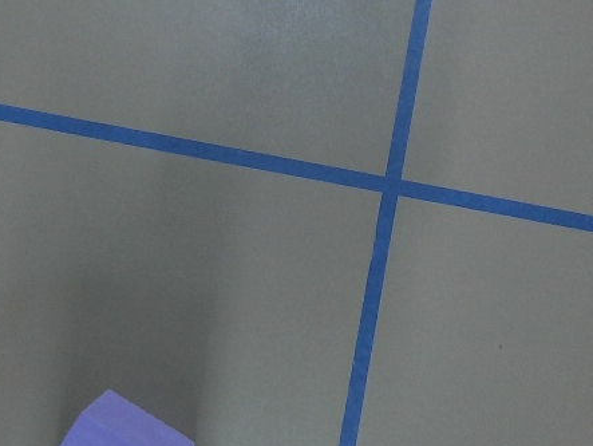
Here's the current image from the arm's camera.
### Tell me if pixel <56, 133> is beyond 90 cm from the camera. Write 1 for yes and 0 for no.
0

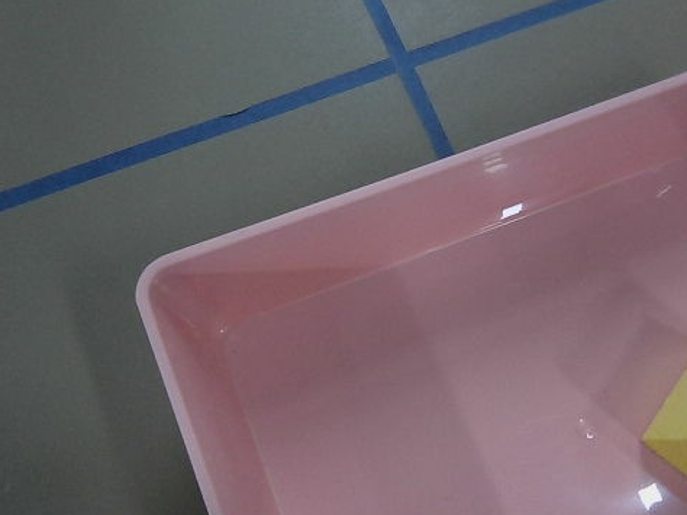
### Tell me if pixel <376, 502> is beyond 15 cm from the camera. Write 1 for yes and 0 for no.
1

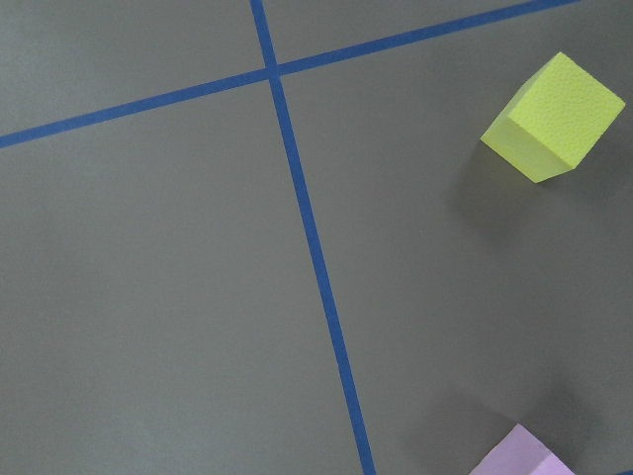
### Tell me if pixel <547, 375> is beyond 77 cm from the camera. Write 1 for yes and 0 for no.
0

